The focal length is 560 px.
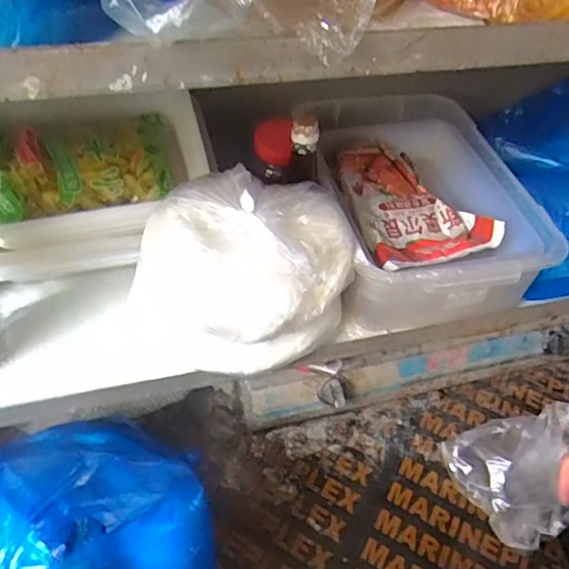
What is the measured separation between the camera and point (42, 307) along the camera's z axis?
2.538 ft

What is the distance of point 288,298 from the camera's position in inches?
23.91

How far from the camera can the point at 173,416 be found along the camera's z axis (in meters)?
0.91

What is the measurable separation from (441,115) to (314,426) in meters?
0.54

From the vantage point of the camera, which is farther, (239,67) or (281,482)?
(281,482)

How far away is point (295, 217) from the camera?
2.058 feet

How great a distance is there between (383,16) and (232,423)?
655mm

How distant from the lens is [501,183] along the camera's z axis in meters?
0.80

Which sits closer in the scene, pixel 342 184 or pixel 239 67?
pixel 239 67

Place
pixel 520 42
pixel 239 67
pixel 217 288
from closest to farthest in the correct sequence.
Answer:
1. pixel 239 67
2. pixel 520 42
3. pixel 217 288

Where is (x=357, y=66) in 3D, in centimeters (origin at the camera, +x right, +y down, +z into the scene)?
(5.7, -16.9, 43.2)

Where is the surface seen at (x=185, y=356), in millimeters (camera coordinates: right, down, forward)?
(-114, 84, 644)

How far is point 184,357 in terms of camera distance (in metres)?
0.65

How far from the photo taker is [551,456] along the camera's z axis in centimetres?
80.1

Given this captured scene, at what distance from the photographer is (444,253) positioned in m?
0.73

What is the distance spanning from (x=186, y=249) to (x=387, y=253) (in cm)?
25.8

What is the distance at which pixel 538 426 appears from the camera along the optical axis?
80.7cm

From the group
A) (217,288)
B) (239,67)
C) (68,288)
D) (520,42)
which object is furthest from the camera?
(68,288)

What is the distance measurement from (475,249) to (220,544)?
0.54 m

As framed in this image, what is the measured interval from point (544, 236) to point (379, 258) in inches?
8.65

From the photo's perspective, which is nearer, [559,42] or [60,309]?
[559,42]

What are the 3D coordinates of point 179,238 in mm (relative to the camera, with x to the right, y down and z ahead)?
(-115, -51, 610)

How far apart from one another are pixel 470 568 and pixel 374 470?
184 millimetres
